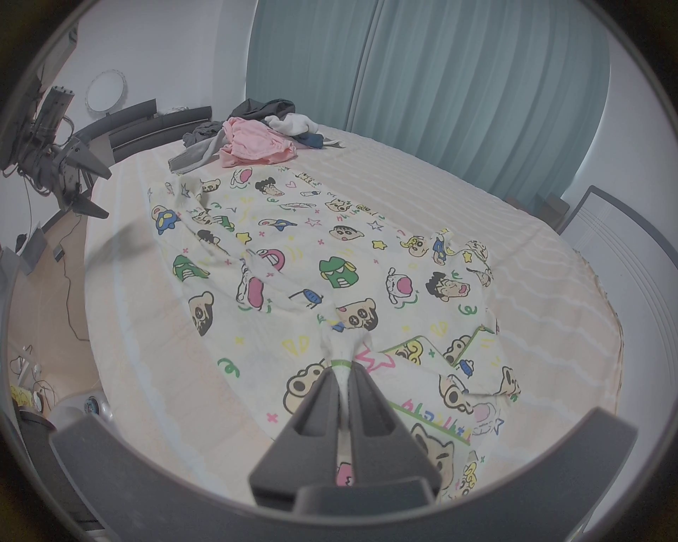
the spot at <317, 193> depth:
34.3cm
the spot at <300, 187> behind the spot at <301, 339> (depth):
20.9cm
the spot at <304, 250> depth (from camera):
23.3cm
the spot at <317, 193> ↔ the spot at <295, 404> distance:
34.0cm
